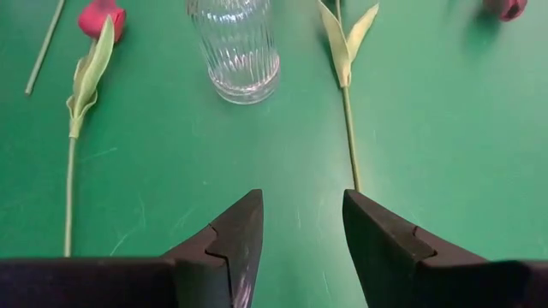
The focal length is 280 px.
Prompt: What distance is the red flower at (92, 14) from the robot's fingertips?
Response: 294 millimeters

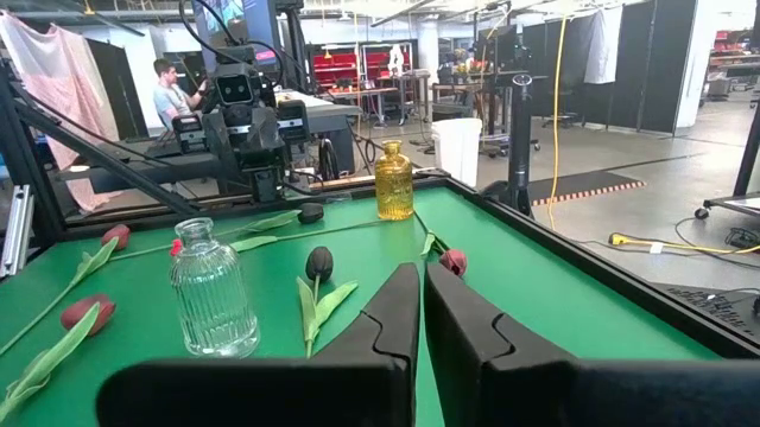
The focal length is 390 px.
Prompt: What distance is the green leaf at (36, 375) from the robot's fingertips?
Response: 388 millimeters

